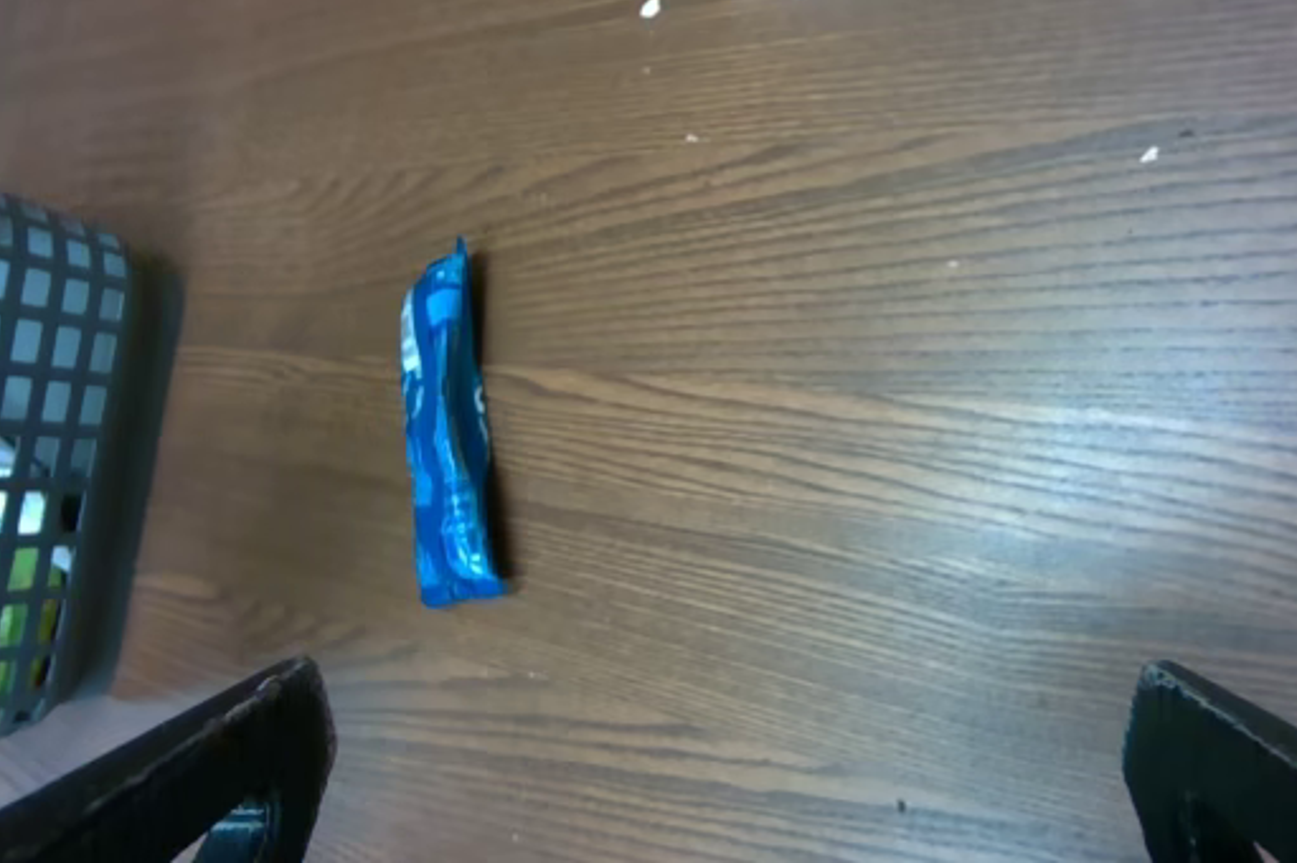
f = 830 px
What's the real length of the packet at <447, 432>, longest dimension in cm? 18.5 centimetres.
What width must the gripper clear to close on the packet at <447, 432> in cm? 4.3 centimetres.
